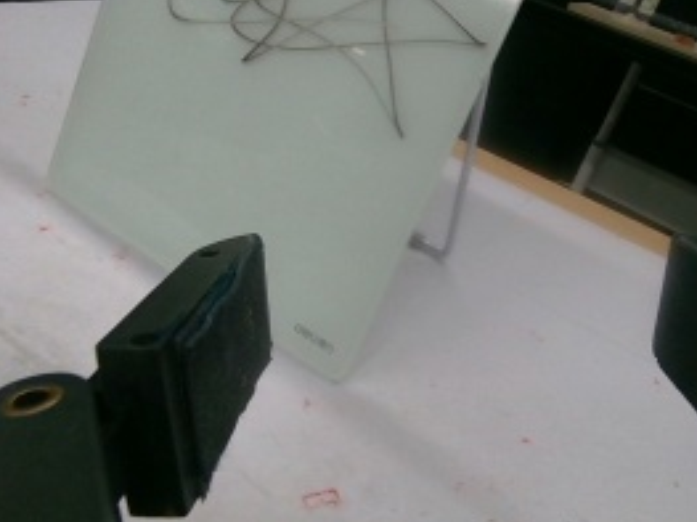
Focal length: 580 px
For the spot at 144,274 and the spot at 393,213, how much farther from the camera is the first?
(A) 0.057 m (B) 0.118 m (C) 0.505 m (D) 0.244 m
A
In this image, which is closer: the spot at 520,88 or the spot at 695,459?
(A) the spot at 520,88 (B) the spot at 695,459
B
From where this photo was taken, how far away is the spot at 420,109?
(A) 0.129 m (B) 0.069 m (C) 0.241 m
C
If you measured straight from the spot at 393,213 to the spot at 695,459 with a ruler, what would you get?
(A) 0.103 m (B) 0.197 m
B
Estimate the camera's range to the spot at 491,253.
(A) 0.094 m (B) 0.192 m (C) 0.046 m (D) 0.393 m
D
